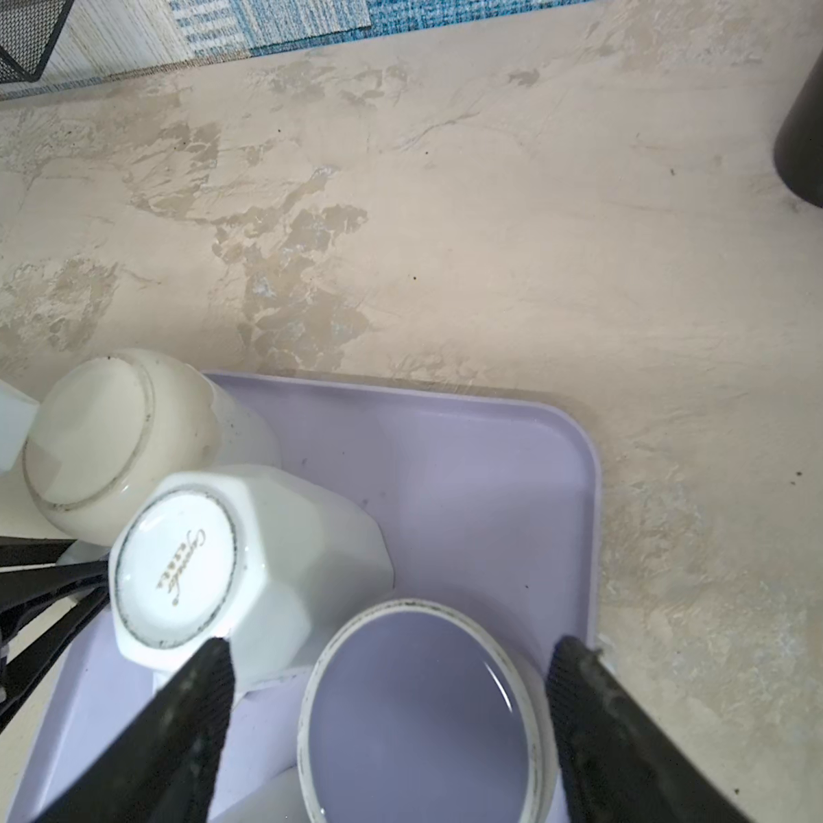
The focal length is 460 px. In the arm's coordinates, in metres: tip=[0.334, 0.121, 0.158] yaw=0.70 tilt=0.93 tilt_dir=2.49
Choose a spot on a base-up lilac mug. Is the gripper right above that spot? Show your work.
Base-up lilac mug: at (418, 719)
Where the gripper would land: (435, 659)
Offset right in the picture ≈ -0.006 m
Offset up in the picture ≈ -0.015 m
Picture right, in the arm's axes = (cos(yaw), sin(yaw)) = (cos(0.70), sin(0.70)) = (0.765, 0.644)
Picture up, in the arm's axes = (-sin(yaw), cos(yaw)) = (-0.644, 0.765)
Move = offset right × picture right + offset up × picture up = -0.006 × (0.765, 0.644) + (-0.015) × (-0.644, 0.765) = (0.005, -0.015) m
Target = tip + move = (0.334, 0.121) + (0.005, -0.015) = (0.339, 0.106) m
Distance to move = √(0.005² + (-0.015)²) = 0.016 m
Lined up (within 0.02 m)? 0.016 < 0.02, so yes
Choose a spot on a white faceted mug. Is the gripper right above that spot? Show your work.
White faceted mug: at (239, 563)
Where the gripper would land: (435, 659)
Offset right in the picture ≈ -0.055 m
Offset up in the picture ≈ 0.025 m
Picture right, in the arm's axes = (cos(yaw), sin(yaw)) = (cos(0.70), sin(0.70)) = (0.765, 0.644)
Picture up, in the arm's axes = (-sin(yaw), cos(yaw)) = (-0.644, 0.765)
Move = offset right × picture right + offset up × picture up = -0.055 × (0.765, 0.644) + 0.025 × (-0.644, 0.765) = (-0.058, -0.016) m
Target = tip + move = (0.334, 0.121) + (-0.058, -0.016) = (0.276, 0.105) m
Distance to move = √((-0.058)² + (-0.016)²) = 0.060 m
Lined up (within 0.02 m)? 0.060 ≥ 0.02, so no
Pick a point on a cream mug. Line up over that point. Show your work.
Cream mug: at (111, 441)
Where the gripper would land: (435, 659)
Offset right in the picture ≈ -0.133 m
Offset up in the picture ≈ 0.077 m
Picture right, in the arm's axes = (cos(yaw), sin(yaw)) = (cos(0.70), sin(0.70)) = (0.765, 0.644)
Picture up, in the arm's axes = (-sin(yaw), cos(yaw)) = (-0.644, 0.765)
Move = offset right × picture right + offset up × picture up = -0.133 × (0.765, 0.644) + 0.077 × (-0.644, 0.765) = (-0.151, -0.027) m
Target = tip + move = (0.334, 0.121) + (-0.151, -0.027) = (0.183, 0.094) m
Distance to move = √((-0.151)² + (-0.027)²) = 0.153 m
Lined up before the move (within 0.02 m)? 0.153 ≥ 0.02, so no
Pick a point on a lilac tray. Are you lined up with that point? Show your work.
Lilac tray: at (488, 484)
Where the gripper would land: (435, 659)
Offset right in the picture ≈ 0.017 m
Offset up in the picture ≈ 0.072 m
Picture right, in the arm's axes = (cos(yaw), sin(yaw)) = (cos(0.70), sin(0.70)) = (0.765, 0.644)
Picture up, in the arm's axes = (-sin(yaw), cos(yaw)) = (-0.644, 0.765)
Move = offset right × picture right + offset up × picture up = 0.017 × (0.765, 0.644) + 0.072 × (-0.644, 0.765) = (-0.033, 0.066) m
Target = tip + move = (0.334, 0.121) + (-0.033, 0.066) = (0.301, 0.187) m
Distance to move = √((-0.033)² + 0.066²) = 0.074 m
Lined up (within 0.02 m)? 0.074 ≥ 0.02, so no
